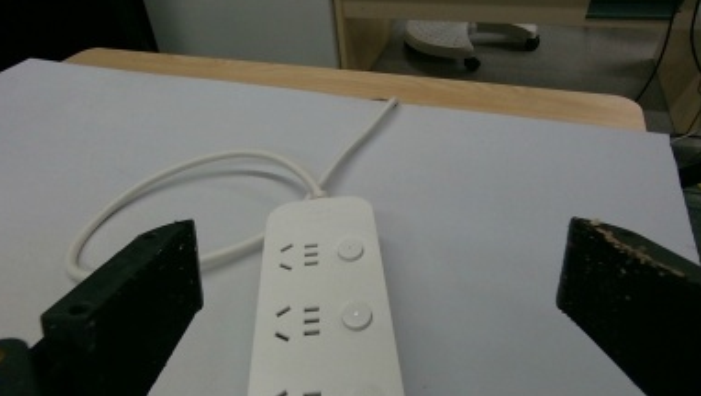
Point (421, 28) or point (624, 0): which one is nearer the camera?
point (624, 0)
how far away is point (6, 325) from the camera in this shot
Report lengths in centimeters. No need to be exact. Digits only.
24
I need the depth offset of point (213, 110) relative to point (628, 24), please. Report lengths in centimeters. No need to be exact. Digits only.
-53
